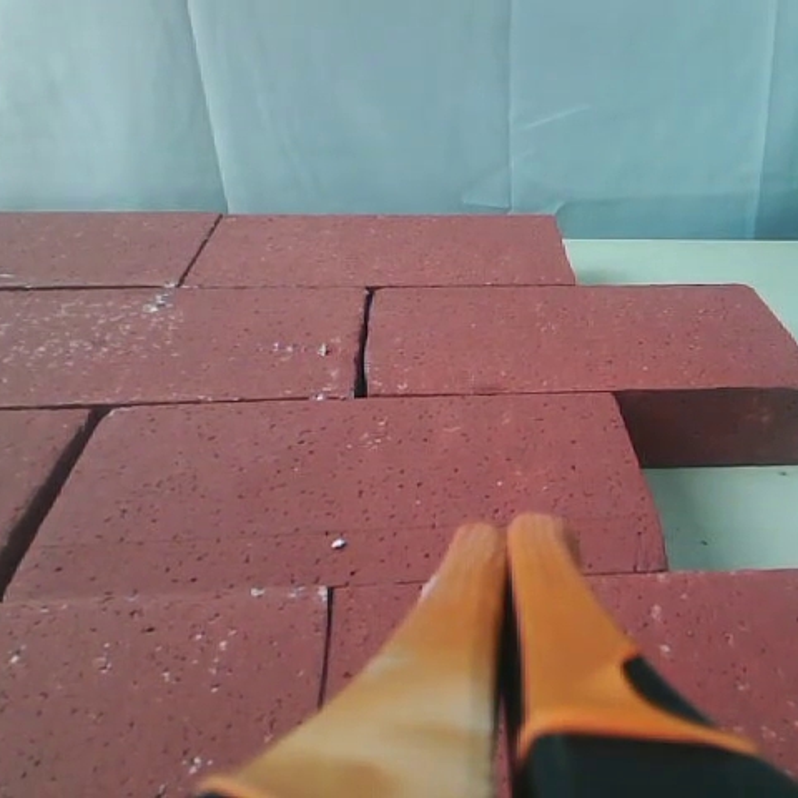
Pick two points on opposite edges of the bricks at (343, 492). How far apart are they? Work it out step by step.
Actual size: about 23.5 cm
Edges: (55, 504), (643, 481)
Apparent size = sqrt((643 - 55)^2 + (504 - 481)^2) = 588 px
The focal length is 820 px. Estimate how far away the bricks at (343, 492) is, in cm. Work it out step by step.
Distance from the camera = focal length * actual size / apparent size = 820 * 23.5 / 588 = 32.8 cm
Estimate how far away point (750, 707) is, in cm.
25.2
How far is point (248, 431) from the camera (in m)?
0.367
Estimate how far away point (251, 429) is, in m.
0.368
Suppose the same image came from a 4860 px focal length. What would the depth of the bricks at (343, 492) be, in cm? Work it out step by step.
Distance from the camera = focal length * actual size / apparent size = 4860 * 23.5 / 588 = 194.2 cm
